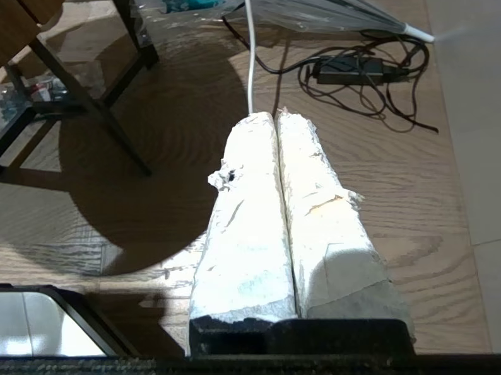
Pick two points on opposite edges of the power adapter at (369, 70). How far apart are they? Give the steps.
Physical size ≈ 15.6 cm
Endpoints: (314, 70), (402, 70)
Apparent size = 402 − 314 = 88 px
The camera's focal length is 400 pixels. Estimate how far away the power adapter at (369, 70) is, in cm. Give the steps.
Depth = focal length × physical size / apparent size = 400 × 15.6 / 88 = 70.9 cm
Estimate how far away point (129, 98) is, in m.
0.74
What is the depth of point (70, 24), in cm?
81.4
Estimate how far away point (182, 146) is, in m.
0.71
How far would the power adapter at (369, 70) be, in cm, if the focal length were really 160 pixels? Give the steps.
Depth = focal length × physical size / apparent size = 160 × 15.6 / 88 = 28.4 cm
